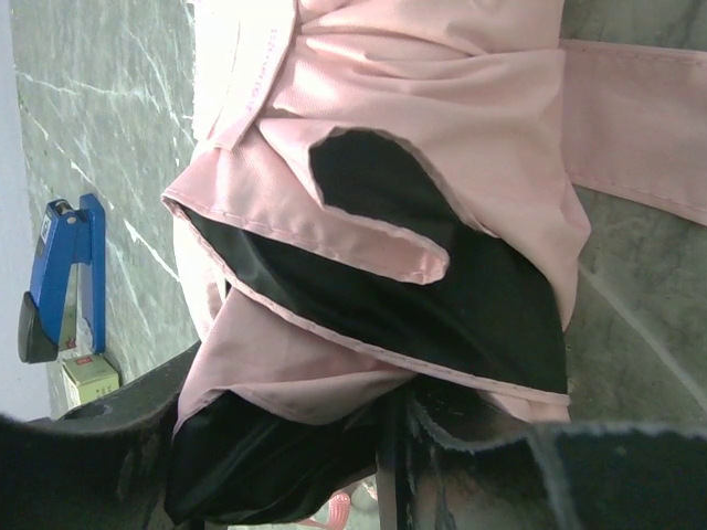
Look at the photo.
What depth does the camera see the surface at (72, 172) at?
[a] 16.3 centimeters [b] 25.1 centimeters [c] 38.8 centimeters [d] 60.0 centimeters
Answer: c
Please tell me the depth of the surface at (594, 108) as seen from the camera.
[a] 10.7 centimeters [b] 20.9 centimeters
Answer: a
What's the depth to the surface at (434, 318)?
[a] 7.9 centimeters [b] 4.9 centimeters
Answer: a
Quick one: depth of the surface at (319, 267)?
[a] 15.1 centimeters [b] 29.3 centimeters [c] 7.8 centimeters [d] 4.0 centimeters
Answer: c
